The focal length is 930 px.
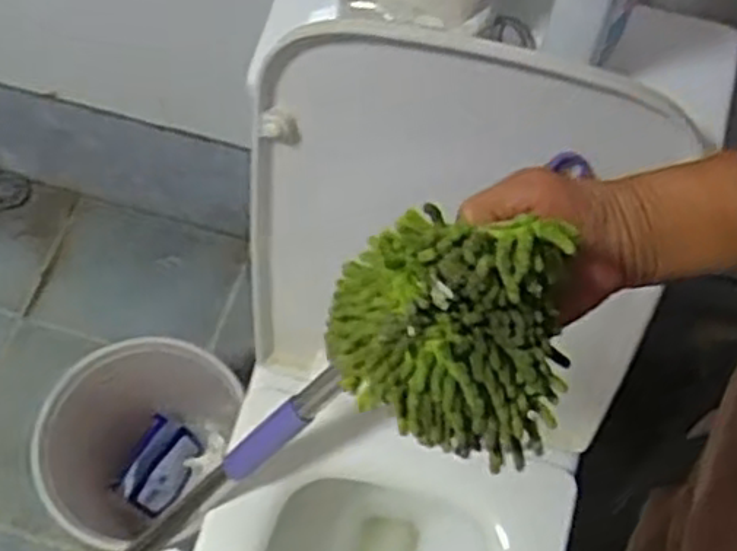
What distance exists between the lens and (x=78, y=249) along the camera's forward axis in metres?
1.496

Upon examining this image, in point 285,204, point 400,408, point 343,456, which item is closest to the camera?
point 400,408

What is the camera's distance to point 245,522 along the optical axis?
91.6 cm

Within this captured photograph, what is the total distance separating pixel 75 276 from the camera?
1475 mm

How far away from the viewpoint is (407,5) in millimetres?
662

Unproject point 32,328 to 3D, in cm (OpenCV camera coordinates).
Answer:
(-51.8, 8.2, 143.3)

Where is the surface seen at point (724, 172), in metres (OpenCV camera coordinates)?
(0.185, -0.053, 0.482)

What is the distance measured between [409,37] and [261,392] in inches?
17.32

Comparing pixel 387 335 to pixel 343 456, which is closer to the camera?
pixel 387 335

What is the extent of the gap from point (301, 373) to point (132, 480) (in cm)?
41.0

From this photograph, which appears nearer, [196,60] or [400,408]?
[400,408]

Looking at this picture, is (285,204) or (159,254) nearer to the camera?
(285,204)

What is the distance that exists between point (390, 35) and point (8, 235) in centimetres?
108.3

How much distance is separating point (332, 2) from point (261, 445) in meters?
0.404

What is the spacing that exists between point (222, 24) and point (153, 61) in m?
0.108

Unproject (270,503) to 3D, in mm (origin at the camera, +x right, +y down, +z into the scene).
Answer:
(-98, 230, 928)

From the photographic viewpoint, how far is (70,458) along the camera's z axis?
1.260 m

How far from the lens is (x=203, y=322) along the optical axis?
1.517m

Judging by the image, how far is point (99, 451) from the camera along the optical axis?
1.281 meters

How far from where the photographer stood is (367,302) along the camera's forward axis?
0.467 m

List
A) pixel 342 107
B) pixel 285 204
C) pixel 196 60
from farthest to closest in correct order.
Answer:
pixel 196 60 > pixel 285 204 > pixel 342 107

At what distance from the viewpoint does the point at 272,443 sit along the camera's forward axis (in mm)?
843

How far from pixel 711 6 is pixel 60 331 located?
1.060 meters
